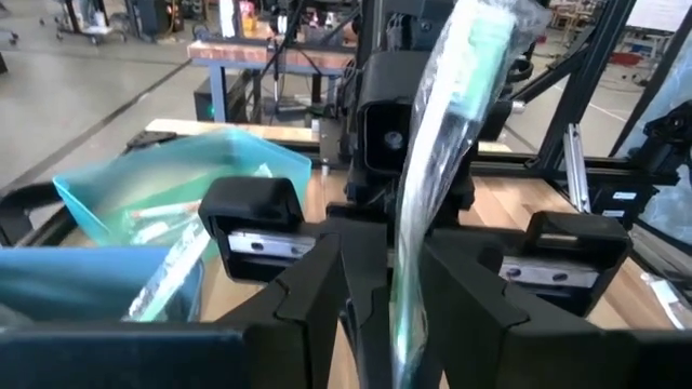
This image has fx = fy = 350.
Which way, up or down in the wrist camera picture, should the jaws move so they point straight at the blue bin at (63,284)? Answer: down
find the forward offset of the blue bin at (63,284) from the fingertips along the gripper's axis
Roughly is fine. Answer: 15 centimeters
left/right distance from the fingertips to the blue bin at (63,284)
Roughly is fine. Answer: 25 centimeters to the left
